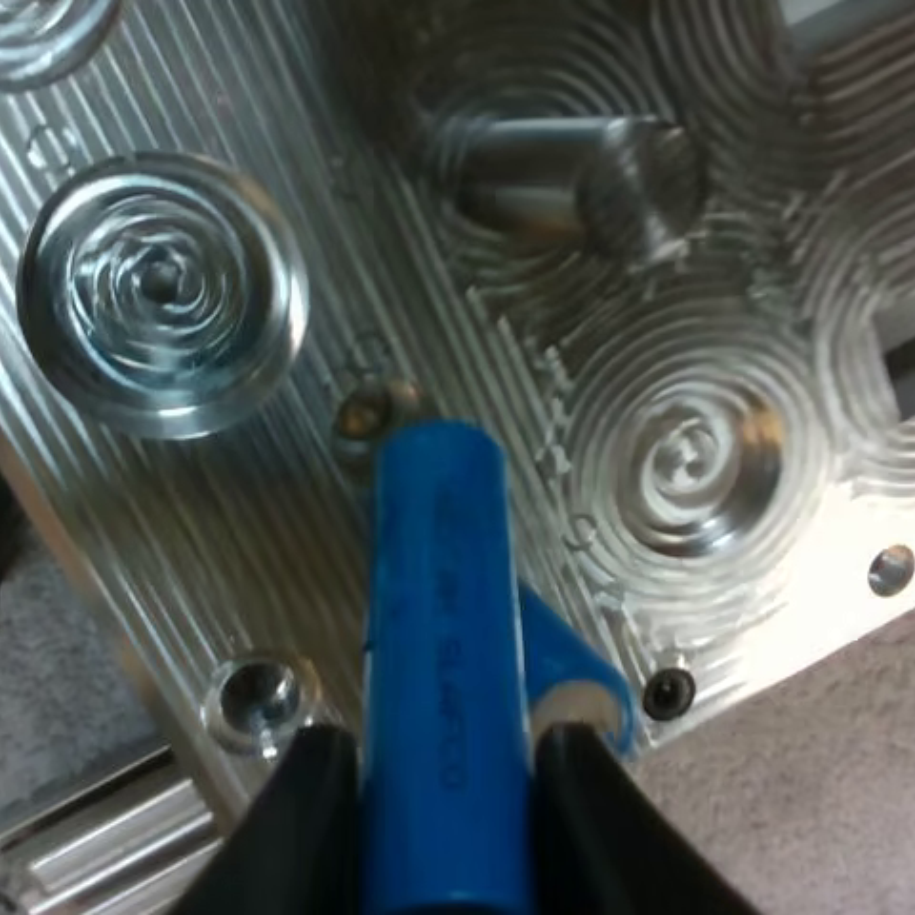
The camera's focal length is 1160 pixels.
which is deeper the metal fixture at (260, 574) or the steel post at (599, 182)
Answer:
The metal fixture is farther.
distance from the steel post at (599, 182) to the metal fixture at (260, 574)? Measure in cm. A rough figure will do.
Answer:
My estimate is 8 cm.
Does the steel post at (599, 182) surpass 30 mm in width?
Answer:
no
